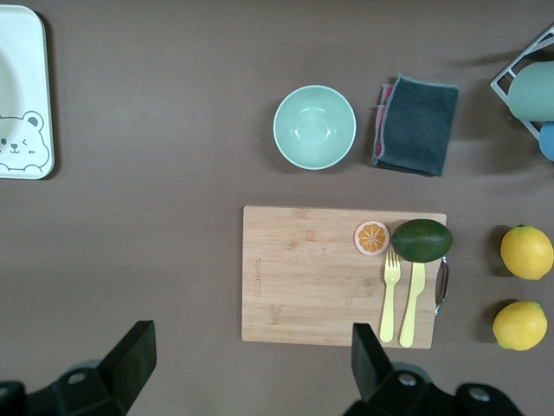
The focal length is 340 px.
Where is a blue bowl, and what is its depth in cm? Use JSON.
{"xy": [314, 121], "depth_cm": 51.7}
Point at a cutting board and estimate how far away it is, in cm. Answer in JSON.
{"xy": [310, 285], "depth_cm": 56.2}
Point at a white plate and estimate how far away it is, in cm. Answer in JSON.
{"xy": [26, 121], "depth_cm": 54.9}
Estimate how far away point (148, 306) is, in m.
0.59
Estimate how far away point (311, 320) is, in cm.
57.2
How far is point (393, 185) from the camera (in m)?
0.54
